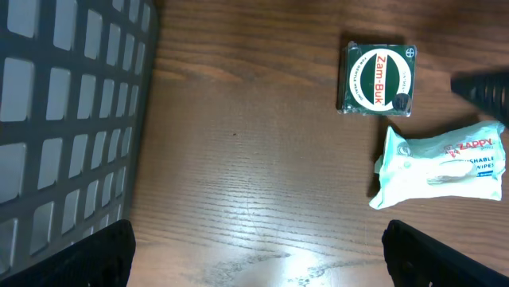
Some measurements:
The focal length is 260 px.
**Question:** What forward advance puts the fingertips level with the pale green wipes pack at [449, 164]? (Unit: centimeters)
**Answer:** 12.4 centimeters.

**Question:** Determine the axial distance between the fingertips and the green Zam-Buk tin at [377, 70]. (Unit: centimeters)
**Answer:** 16.8 centimeters.

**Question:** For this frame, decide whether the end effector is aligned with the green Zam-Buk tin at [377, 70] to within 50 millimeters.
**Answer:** No.

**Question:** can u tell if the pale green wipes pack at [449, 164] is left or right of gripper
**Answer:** Right.

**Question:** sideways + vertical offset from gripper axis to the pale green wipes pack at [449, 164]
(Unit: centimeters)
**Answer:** 17.1 centimeters right, 4.3 centimeters down.

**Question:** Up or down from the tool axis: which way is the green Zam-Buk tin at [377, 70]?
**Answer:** Up.

